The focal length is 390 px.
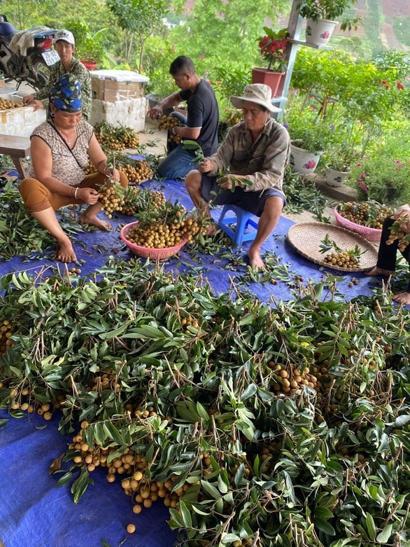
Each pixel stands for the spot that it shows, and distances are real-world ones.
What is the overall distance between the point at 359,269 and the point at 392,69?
10.0 ft

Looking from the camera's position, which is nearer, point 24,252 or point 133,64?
point 24,252

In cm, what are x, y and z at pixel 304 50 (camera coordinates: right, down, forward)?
(137, -306, 536)

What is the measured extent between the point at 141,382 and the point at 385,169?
366cm

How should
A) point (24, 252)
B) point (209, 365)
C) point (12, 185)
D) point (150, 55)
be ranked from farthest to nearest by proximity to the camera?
1. point (150, 55)
2. point (12, 185)
3. point (24, 252)
4. point (209, 365)

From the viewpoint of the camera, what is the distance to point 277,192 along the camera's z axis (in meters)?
2.86

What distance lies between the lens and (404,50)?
5.38 metres

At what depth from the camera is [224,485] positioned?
3.91 ft

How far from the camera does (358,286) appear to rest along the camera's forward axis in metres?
2.93

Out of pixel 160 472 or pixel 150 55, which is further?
pixel 150 55

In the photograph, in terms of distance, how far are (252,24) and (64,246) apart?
1112cm

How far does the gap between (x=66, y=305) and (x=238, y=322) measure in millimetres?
781

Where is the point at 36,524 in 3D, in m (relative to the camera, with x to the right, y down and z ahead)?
(-0.56, 0.83, 1.27)

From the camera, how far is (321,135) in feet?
15.2

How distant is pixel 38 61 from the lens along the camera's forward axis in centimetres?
445

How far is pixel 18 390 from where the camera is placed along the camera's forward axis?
5.15ft

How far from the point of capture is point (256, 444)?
1450 mm

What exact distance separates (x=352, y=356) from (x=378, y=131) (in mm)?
4194

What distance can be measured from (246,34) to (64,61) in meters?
9.72

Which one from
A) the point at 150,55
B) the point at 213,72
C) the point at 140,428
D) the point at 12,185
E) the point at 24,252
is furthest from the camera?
the point at 150,55

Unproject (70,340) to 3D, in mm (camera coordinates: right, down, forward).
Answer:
(-564, 279, 1626)

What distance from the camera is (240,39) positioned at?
11.5 metres

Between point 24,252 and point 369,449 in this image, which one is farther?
point 24,252
